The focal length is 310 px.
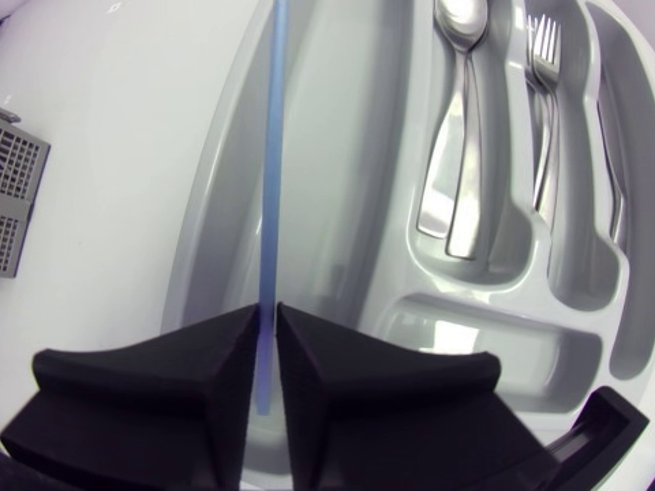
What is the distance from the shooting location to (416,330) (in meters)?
0.132

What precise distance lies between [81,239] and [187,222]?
5.35 inches

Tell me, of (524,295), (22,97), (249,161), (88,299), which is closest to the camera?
(524,295)

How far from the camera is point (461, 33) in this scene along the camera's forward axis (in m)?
0.159

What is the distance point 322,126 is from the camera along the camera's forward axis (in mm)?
172

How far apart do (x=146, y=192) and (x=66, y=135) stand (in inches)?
5.39

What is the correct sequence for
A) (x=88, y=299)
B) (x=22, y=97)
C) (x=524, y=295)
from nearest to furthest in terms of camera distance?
(x=524, y=295) → (x=88, y=299) → (x=22, y=97)

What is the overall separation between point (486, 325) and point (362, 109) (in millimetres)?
137

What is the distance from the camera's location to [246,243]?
0.530ft

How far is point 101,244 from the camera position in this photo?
17.8 cm

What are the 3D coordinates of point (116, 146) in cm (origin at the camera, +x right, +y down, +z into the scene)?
(-15.8, -7.6, 18.7)

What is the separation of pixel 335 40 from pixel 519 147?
0.137 metres

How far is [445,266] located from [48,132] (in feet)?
1.192

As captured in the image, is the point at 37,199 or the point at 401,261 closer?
the point at 401,261

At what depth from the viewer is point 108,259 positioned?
0.576ft

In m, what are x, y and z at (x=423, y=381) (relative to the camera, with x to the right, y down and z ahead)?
(0.014, 0.019, 0.039)

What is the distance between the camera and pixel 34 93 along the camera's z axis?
218 millimetres

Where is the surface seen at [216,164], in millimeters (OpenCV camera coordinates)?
(-47, -35, 125)

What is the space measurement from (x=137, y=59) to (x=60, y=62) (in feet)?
0.532

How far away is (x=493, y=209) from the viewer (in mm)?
153

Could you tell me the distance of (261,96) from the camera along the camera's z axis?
0.468ft

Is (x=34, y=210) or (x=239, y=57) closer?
(x=239, y=57)

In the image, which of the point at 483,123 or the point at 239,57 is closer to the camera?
the point at 239,57
